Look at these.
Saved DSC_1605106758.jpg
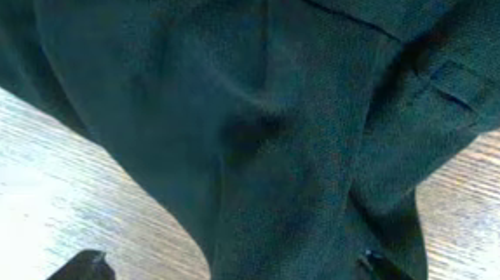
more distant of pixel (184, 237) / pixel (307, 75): pixel (184, 237)
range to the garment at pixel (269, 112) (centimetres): 19.0
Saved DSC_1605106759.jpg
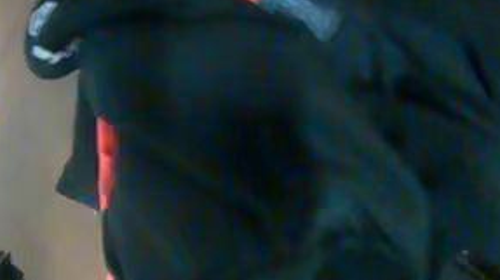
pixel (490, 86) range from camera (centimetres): 25.6
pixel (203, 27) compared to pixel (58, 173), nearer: pixel (203, 27)
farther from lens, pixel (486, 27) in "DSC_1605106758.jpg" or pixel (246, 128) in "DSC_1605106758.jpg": pixel (246, 128) in "DSC_1605106758.jpg"
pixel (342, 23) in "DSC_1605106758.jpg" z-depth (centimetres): 16.7
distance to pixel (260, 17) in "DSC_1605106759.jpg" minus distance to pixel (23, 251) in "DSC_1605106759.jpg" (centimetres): -29.0
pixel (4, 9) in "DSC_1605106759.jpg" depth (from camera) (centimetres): 53.7
